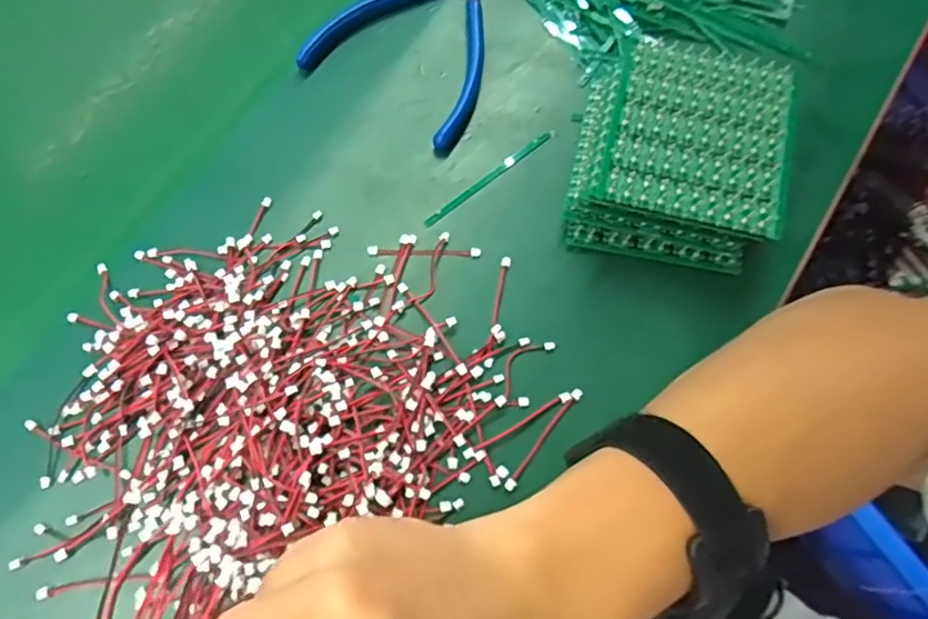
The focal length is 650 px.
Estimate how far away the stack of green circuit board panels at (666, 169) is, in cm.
32.7
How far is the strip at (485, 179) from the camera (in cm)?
35.5
